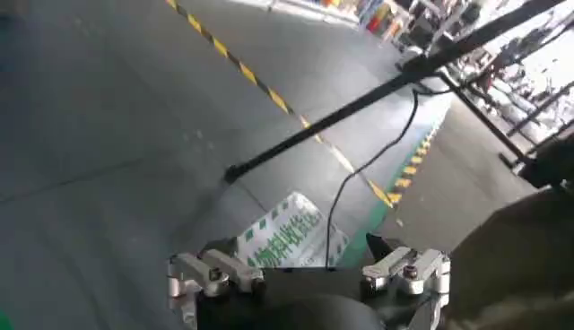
1. Okay, how far behind the green-and-white floor sticker at (283, 233) does the point at (415, 172) sit? Round it.
About 0.69 metres
2. How far apart, point to point, are the point at (486, 201) and the green-and-white floor sticker at (283, 233)? Round it.
About 1.42 metres
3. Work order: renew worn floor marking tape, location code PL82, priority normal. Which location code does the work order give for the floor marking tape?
The work order gives the location code PL82.
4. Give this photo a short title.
Gripper above a marked workshop floor
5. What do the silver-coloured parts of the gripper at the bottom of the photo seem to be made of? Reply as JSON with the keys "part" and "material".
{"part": "silver-coloured gripper parts", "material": "metal"}
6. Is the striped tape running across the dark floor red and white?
No, the striped tape is yellow and black.
